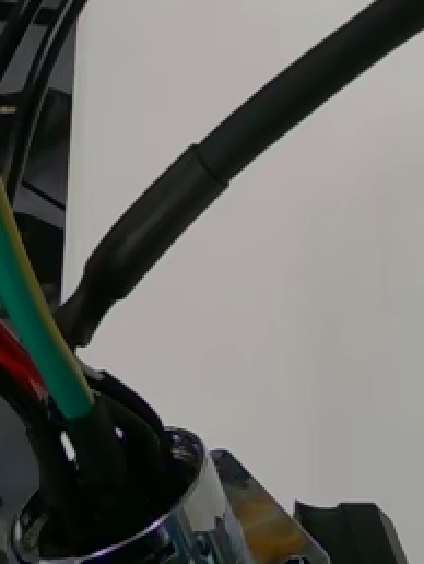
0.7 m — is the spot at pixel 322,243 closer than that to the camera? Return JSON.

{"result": true}

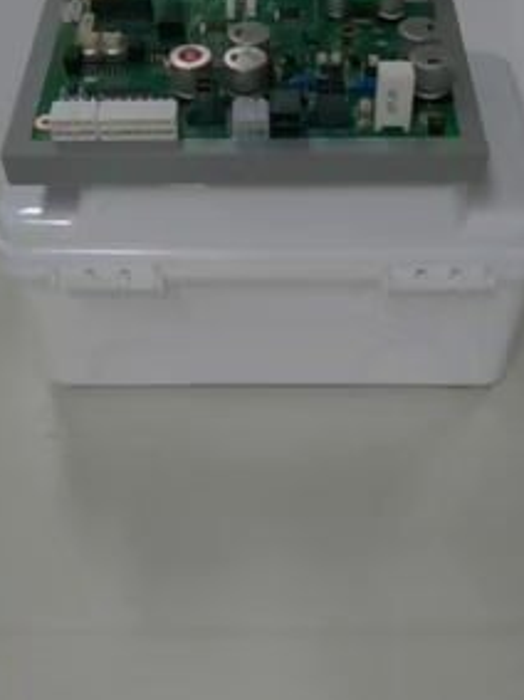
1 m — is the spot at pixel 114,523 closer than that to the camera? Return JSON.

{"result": true}

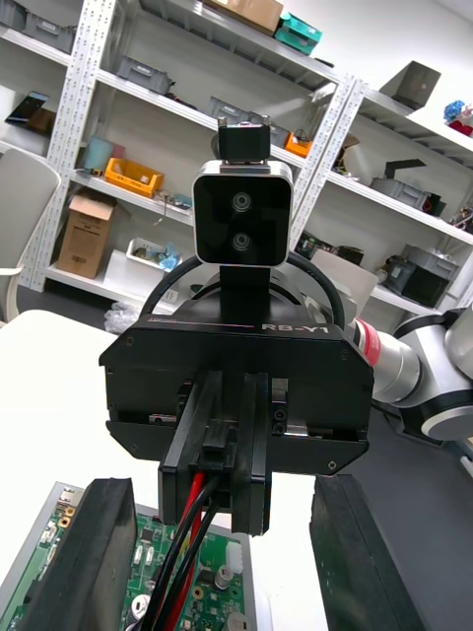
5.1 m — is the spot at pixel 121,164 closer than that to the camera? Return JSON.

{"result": true}

